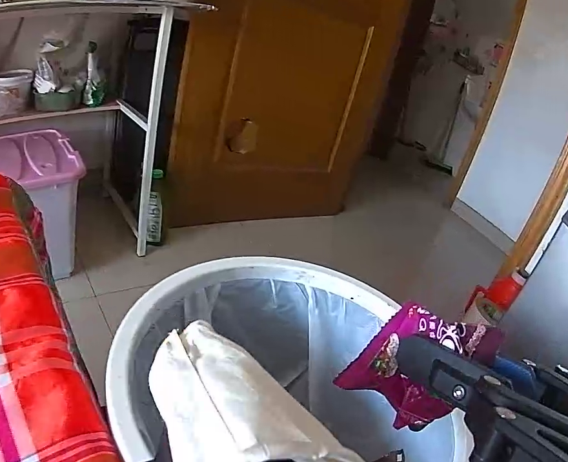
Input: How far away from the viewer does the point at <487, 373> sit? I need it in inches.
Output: 4.9
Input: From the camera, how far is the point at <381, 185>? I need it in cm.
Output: 233.9
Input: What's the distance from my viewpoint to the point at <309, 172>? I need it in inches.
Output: 58.3
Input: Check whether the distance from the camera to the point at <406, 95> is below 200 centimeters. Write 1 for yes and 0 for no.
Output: 0
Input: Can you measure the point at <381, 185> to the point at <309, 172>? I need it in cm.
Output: 98.9
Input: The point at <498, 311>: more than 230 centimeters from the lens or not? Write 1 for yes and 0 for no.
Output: 0
